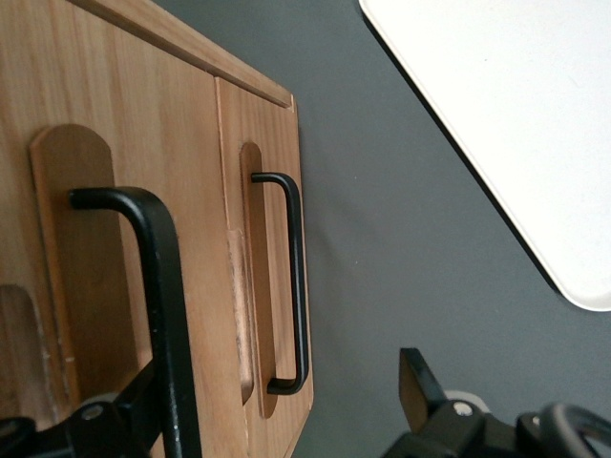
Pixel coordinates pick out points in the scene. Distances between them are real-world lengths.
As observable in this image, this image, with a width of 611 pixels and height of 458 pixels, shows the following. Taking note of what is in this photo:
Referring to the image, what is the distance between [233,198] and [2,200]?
142mm

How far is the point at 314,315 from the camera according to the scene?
41.6cm

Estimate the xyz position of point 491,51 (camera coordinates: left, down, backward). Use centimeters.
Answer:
(-16.1, -15.9, -32.5)

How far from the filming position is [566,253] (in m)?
0.335

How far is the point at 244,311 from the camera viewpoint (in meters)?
0.256

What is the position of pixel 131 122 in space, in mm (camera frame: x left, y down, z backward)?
(75, -45, -154)

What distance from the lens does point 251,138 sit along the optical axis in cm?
26.8

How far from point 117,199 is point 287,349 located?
0.238 meters

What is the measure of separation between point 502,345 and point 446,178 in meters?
0.177

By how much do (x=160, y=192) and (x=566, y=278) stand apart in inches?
14.01

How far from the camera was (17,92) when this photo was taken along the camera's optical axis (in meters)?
0.109

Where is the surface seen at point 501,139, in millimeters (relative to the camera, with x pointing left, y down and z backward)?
(-175, -82, -334)

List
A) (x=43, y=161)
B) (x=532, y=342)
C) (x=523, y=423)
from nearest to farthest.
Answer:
(x=523, y=423) → (x=43, y=161) → (x=532, y=342)

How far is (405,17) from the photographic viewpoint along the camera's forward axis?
337 millimetres

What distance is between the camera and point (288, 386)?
28.1 cm

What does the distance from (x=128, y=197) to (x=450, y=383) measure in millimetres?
379

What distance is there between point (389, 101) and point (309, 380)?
0.307 meters

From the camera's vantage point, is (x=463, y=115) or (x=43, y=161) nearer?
(x=43, y=161)

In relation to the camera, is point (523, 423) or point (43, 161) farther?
point (43, 161)

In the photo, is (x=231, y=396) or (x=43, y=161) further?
(x=231, y=396)

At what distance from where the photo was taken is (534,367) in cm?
36.0

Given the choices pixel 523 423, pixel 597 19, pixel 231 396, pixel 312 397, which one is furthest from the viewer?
pixel 312 397

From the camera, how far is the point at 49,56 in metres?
0.119
